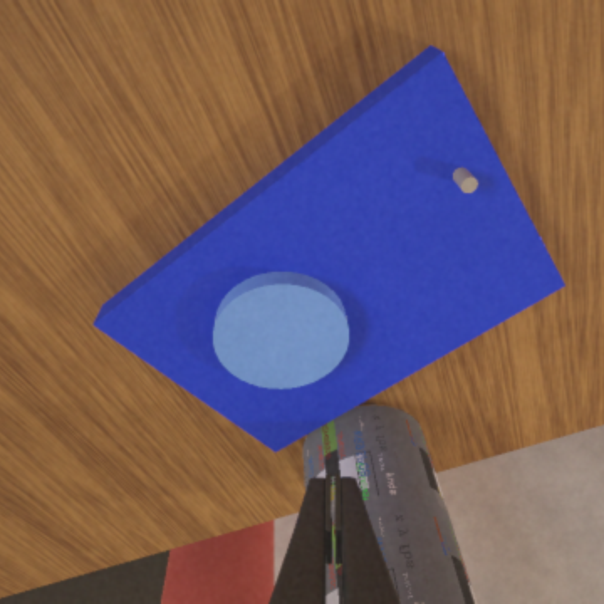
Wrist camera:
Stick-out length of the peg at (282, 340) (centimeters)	0.9 cm
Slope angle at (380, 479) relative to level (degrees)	90°
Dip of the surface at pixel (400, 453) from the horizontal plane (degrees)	90°
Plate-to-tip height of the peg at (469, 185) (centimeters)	0.9 cm
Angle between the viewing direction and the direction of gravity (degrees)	36°
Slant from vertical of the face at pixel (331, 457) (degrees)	0°
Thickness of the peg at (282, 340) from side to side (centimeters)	5.3 cm
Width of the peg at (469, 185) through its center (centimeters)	0.5 cm
